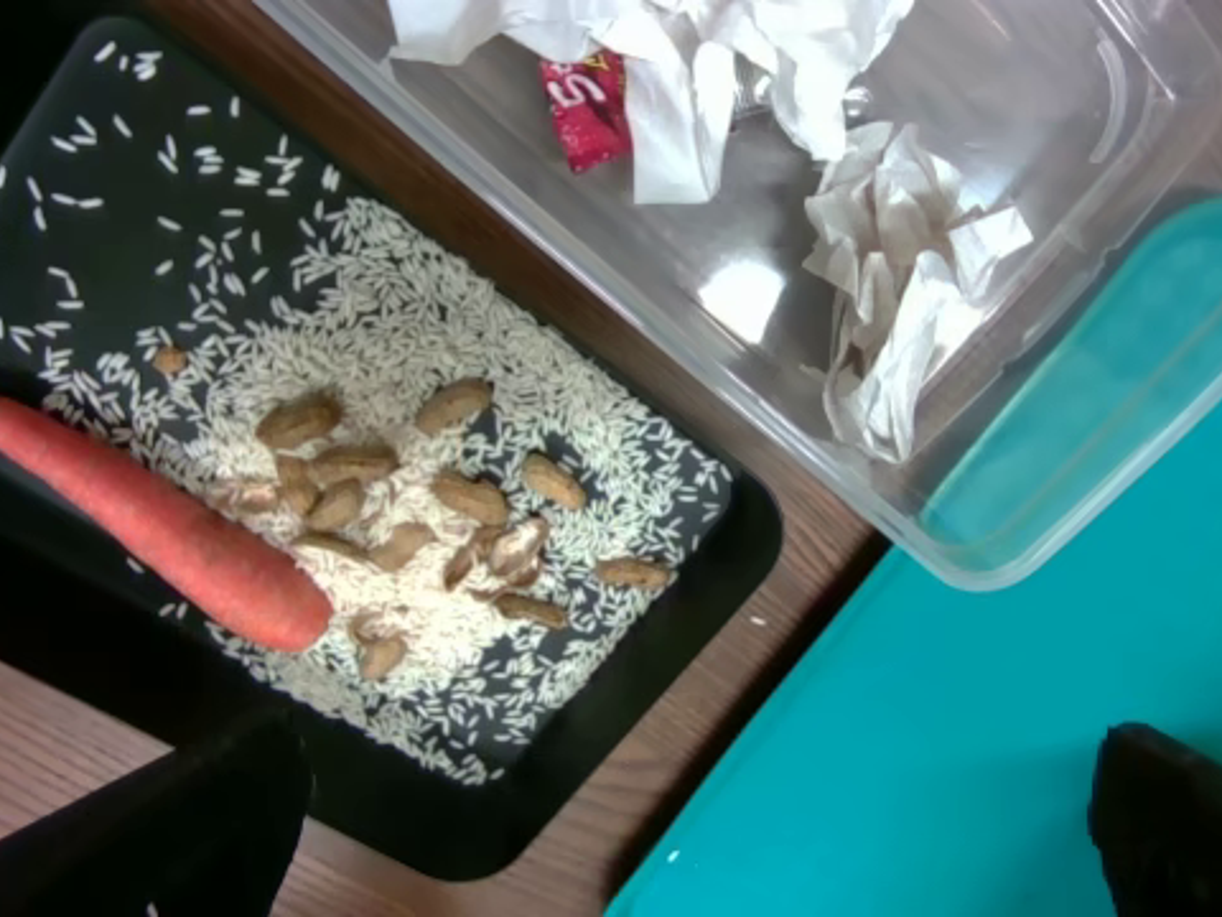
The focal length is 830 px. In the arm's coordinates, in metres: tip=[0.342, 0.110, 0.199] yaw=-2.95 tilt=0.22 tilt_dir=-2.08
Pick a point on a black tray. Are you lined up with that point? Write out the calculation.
Black tray: pixel (6, 576)
Where the gripper would land: (614, 392)
Offset right in the image ≈ -0.202 m
Offset up in the image ≈ -0.058 m
Image right, in the arm's axes = (cos(yaw), sin(yaw)) = (cos(-2.95), sin(-2.95)) = (-0.982, -0.190)
Image up, in the arm's axes = (-sin(yaw), cos(yaw)) = (0.190, -0.982)
Move = offset right × image right + offset up × image up = -0.202 × (-0.982, -0.190) + (-0.058) × (0.190, -0.982) = (0.187, 0.095) m
Goal = tip + move = (0.342, 0.110) + (0.187, 0.095) = (0.529, 0.205) m
Length of the move = √(0.187² + 0.095²) = 0.210 m
Lined up (within 0.02 m)? 0.210 ≥ 0.02, so no
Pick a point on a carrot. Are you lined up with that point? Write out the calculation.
Carrot: pixel (232, 574)
Where the gripper would land: (614, 392)
Offset right in the image ≈ -0.126 m
Offset up in the image ≈ -0.055 m
Image right, in the arm's axes = (cos(yaw), sin(yaw)) = (cos(-2.95), sin(-2.95)) = (-0.982, -0.190)
Image up, in the arm's axes = (-sin(yaw), cos(yaw)) = (0.190, -0.982)
Move = offset right × image right + offset up × image up = -0.126 × (-0.982, -0.190) + (-0.055) × (0.190, -0.982) = (0.113, 0.078) m
Goal = tip + move = (0.342, 0.110) + (0.113, 0.078) = (0.455, 0.188) m
Length of the move = √(0.113² + 0.078²) = 0.137 m
Lined up (within 0.02 m)? 0.137 ≥ 0.02, so no
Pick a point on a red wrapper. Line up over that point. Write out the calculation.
Red wrapper: pixel (584, 85)
Where the gripper would land: (614, 392)
Offset right in the image ≈ -0.008 m
Offset up in the image ≈ 0.093 m
Image right, in the arm's axes = (cos(yaw), sin(yaw)) = (cos(-2.95), sin(-2.95)) = (-0.982, -0.190)
Image up, in the arm's axes = (-sin(yaw), cos(yaw)) = (0.190, -0.982)
Move = offset right × image right + offset up × image up = -0.008 × (-0.982, -0.190) + 0.093 × (0.190, -0.982) = (0.026, -0.090) m
Goal = tip + move = (0.342, 0.110) + (0.026, -0.090) = (0.368, 0.020) m
Length of the move = √(0.026² + (-0.090)²) = 0.094 m
Already lined up (within 0.02 m)? 0.094 ≥ 0.02, so no
